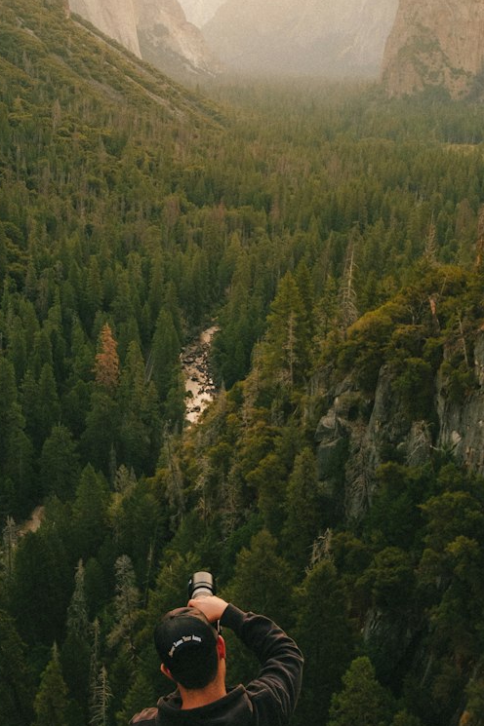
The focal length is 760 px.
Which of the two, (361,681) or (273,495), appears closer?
(361,681)

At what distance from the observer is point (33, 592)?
50.3 meters

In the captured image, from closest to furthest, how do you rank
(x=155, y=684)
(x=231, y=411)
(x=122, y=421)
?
1. (x=155, y=684)
2. (x=231, y=411)
3. (x=122, y=421)

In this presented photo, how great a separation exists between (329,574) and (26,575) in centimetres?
2311

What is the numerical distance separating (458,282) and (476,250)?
24251 mm

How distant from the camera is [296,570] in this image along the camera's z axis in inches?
1660

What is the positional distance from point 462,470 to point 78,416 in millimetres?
46353

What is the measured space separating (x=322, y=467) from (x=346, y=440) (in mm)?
2247

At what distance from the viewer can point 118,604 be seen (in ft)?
154

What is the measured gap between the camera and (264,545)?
127ft

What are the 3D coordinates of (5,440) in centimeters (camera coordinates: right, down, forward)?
(-2230, 739, 7002)

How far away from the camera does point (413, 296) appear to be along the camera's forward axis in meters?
47.3

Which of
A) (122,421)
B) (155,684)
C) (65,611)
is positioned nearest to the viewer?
(155,684)

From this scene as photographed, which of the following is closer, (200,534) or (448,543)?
(448,543)

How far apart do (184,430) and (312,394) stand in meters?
25.5

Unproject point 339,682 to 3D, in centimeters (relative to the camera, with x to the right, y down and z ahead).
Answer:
(444, 1489, 3591)

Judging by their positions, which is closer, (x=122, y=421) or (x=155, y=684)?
(x=155, y=684)

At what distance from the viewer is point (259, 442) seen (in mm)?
51466

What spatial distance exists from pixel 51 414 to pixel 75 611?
2885cm

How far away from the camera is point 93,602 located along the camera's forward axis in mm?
49537

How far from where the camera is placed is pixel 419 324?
46.0 meters

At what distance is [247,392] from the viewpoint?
6179 cm

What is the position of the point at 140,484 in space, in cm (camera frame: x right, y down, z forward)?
(-796, 947, 5837)
